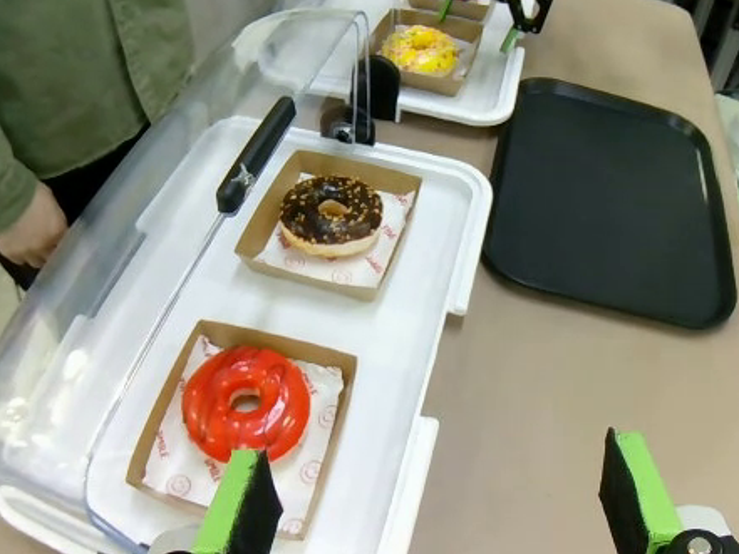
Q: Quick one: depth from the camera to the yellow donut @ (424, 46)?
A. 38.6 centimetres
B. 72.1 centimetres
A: B
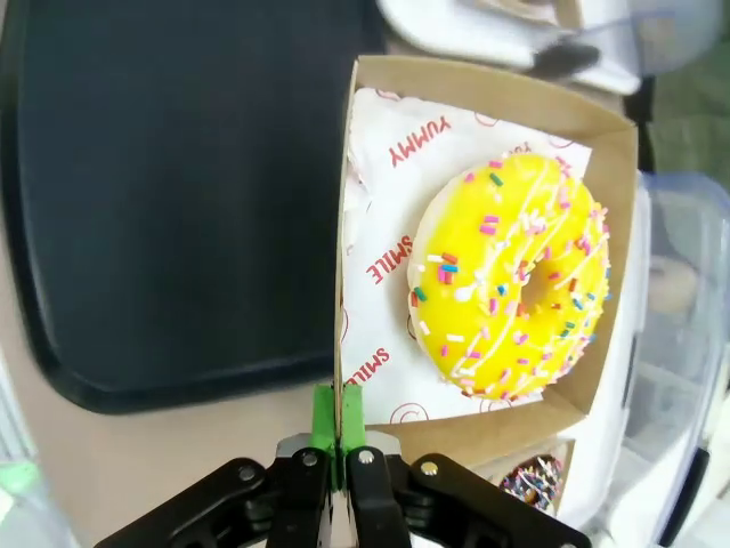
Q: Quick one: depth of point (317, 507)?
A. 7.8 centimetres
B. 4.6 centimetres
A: A
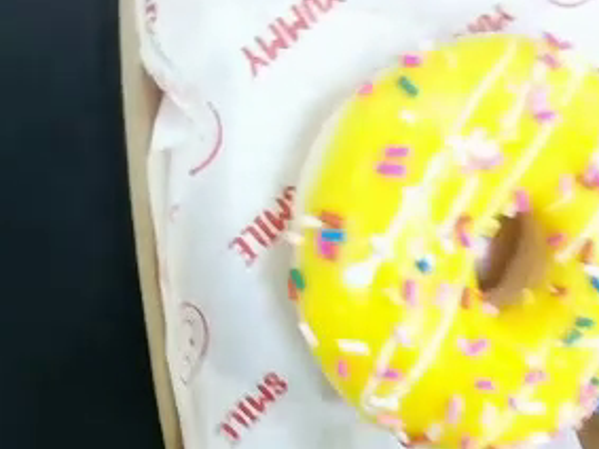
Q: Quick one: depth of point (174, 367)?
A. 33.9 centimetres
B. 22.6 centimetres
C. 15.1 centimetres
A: C
